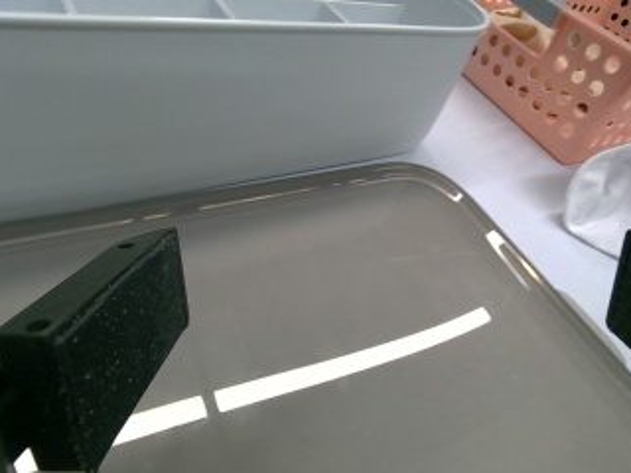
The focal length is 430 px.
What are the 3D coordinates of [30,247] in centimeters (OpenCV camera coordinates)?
(-9.8, 0.4, 15.5)

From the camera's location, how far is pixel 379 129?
8.48 inches

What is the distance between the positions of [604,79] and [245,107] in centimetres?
22.0

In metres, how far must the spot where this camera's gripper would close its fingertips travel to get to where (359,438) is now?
0.06

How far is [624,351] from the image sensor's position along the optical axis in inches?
7.12

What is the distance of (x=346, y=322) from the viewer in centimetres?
16.2

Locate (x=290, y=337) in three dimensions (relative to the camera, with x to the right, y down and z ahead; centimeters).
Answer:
(-0.8, 3.6, 15.4)

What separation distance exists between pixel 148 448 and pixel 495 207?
20.0cm

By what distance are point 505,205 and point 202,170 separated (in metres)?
0.17

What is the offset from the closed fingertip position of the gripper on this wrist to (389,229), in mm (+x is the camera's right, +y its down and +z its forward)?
(15, -10, 89)

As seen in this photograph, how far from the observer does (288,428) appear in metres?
0.13

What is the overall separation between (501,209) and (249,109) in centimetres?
15.0

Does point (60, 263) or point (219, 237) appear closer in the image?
point (60, 263)

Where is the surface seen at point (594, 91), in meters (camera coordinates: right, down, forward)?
(0.176, -0.091, 0.253)

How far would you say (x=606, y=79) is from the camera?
0.792ft

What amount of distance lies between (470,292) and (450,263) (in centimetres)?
1.7

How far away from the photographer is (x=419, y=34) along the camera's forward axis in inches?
6.92

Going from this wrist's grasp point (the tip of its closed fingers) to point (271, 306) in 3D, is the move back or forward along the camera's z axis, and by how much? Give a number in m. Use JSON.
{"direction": "forward", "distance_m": 0.050}

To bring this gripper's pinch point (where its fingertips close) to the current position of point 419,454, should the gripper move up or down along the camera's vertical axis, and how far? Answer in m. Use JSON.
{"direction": "down", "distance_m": 0.063}

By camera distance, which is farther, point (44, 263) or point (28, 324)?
point (44, 263)

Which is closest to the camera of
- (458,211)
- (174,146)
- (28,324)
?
(28,324)

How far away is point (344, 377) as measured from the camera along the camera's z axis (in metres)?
0.15

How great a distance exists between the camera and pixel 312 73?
16.7cm

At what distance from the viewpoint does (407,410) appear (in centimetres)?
14.3

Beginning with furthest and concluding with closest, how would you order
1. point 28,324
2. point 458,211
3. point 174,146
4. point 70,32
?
point 458,211
point 174,146
point 70,32
point 28,324

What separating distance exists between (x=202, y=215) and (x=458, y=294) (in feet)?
0.38

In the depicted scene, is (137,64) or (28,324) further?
(137,64)
